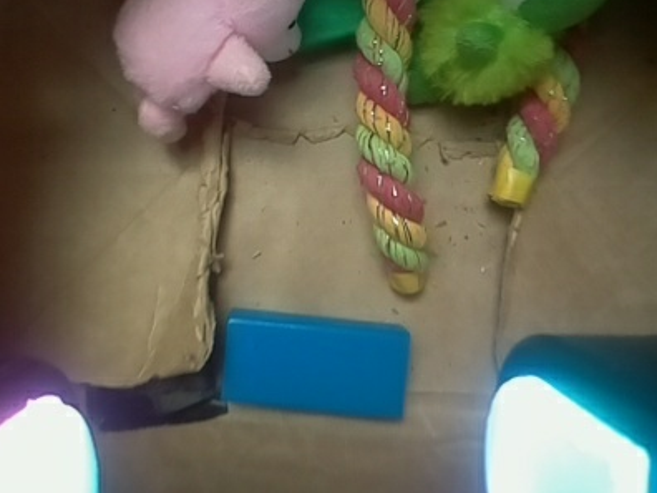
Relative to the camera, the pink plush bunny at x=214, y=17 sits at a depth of 14.7 cm.
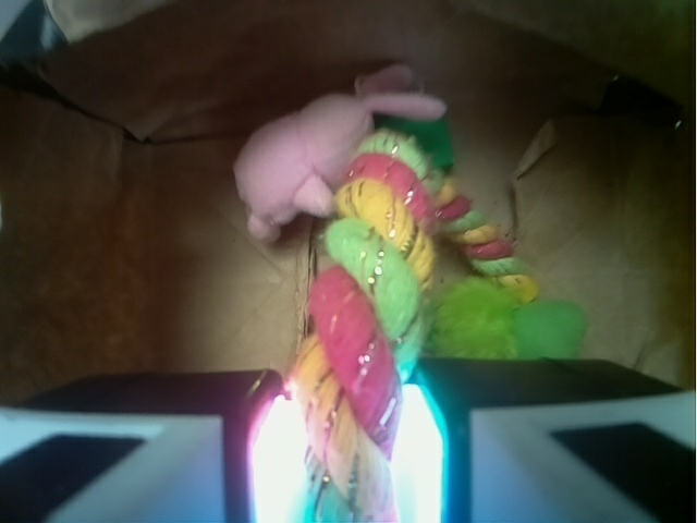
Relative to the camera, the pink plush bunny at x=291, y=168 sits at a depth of 15.0 cm.
